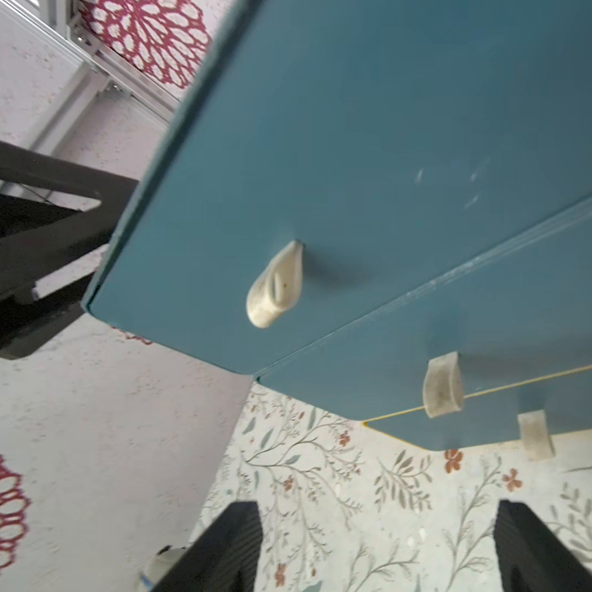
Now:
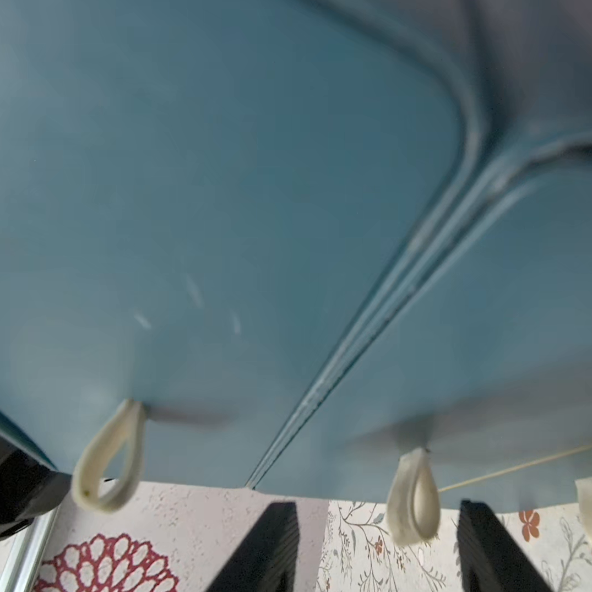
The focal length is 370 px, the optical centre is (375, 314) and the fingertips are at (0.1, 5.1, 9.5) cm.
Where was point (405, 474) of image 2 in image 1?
[443, 370]
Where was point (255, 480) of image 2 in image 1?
[272, 368]
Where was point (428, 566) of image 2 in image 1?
[345, 497]
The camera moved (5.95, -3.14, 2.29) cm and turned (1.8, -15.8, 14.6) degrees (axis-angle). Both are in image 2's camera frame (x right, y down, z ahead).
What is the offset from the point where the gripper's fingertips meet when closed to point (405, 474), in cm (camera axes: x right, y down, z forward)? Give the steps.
Same point in image 1: (443, 370)
Lens distortion: small
Corrected for the turn = (443, 370) rotated by (-1.8, 15.8, -14.6) degrees = (572, 353)
Parallax in x = 572 − 405 = 167 px
Pixels from centre = 572 − 375 = 197 px
Depth = (focal length × move right − pixels from centre × move ahead) / parallax = (370 × 5.95 − 197 × 2.29) / 167 = (2201.5 − 451.13) / 167 = 1750.37 / 167 = 10.5 cm
Right of the camera ≈ 0.8 cm
Down from the camera ≈ 4.2 cm
Offset = (right, down, depth) − fingertips = (0.8, 4.2, 10.5) − (0.1, 5.1, 9.5) = (0.7, -0.9, 1.0) cm
Between the fingers? maybe
